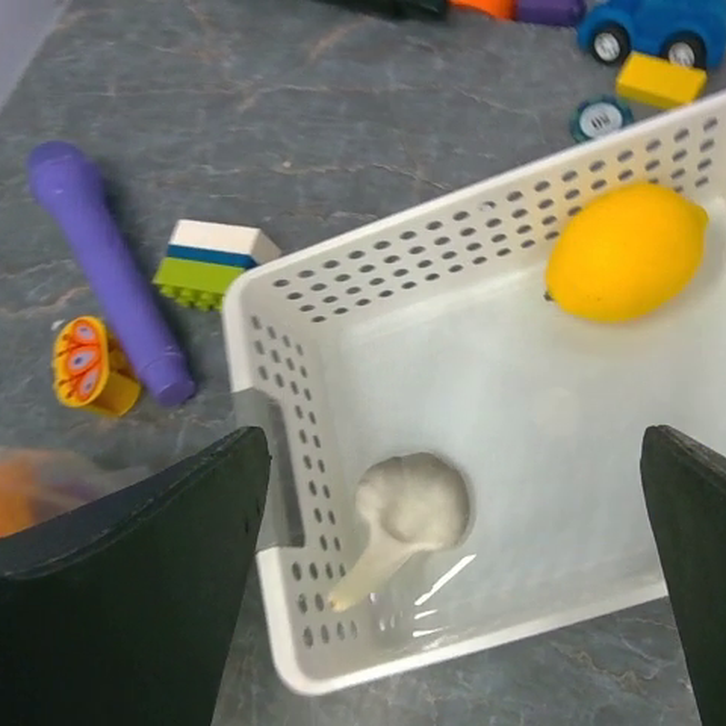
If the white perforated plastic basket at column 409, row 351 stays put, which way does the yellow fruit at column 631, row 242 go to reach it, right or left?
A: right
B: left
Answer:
B
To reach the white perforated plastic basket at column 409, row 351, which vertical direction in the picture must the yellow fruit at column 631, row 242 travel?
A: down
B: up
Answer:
A
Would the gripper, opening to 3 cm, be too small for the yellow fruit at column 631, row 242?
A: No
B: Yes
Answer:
B
